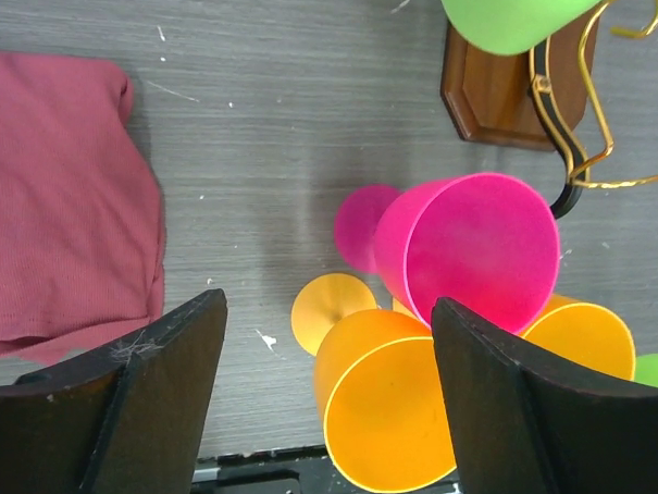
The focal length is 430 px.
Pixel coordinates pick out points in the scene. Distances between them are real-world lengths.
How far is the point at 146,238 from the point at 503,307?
0.798 ft

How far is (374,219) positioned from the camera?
1.175ft

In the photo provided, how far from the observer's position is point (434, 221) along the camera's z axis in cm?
27.3

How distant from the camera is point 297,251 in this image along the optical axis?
34.8 centimetres

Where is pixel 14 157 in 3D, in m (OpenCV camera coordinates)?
(-0.205, -0.059, 0.278)

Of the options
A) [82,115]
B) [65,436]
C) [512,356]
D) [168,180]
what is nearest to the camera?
[65,436]

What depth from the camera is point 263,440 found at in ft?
1.194

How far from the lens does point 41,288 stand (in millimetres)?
282

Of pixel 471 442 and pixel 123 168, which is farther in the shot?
pixel 123 168

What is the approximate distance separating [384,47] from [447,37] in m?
0.055

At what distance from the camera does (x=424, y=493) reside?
15.80 inches

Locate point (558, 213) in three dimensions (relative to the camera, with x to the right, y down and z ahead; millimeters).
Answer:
(168, -24, 309)

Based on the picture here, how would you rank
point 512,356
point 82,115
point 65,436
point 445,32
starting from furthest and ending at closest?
point 445,32, point 82,115, point 512,356, point 65,436

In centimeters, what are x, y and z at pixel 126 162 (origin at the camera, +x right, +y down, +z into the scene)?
(-13.7, -5.7, 29.0)

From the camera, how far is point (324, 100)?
33.7 cm

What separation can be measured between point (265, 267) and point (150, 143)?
0.415 ft

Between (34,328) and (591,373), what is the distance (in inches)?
12.46

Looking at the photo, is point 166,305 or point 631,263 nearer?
point 166,305

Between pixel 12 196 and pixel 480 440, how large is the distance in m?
0.313

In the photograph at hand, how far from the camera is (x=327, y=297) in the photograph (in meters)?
0.357

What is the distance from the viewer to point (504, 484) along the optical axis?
0.086 meters

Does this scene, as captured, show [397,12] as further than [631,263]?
No

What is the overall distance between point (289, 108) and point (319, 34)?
0.061m
